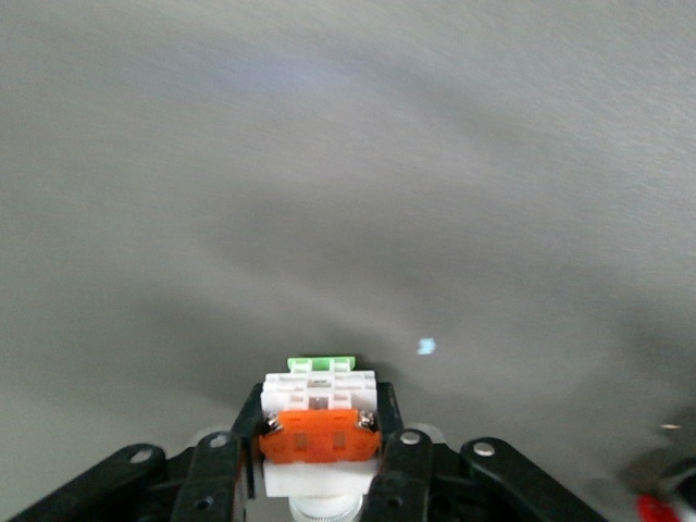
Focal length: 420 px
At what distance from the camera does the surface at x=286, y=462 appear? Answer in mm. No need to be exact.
around 126 mm
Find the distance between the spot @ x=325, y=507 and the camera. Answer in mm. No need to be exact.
around 135 mm
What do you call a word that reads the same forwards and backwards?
A palindrome
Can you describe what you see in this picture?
A gripper with black arms is around a white, orange and green plastic piece, in front of a plain grey surface with a shiny speck and a partly visible red and black object.
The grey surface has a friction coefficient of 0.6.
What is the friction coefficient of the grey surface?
0.6
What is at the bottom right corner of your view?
A partly visible red and black object
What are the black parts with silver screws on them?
Probably your gripper's fingers
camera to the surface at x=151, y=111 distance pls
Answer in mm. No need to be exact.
around 125 mm
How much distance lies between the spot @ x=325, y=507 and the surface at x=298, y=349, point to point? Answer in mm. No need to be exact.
around 52 mm
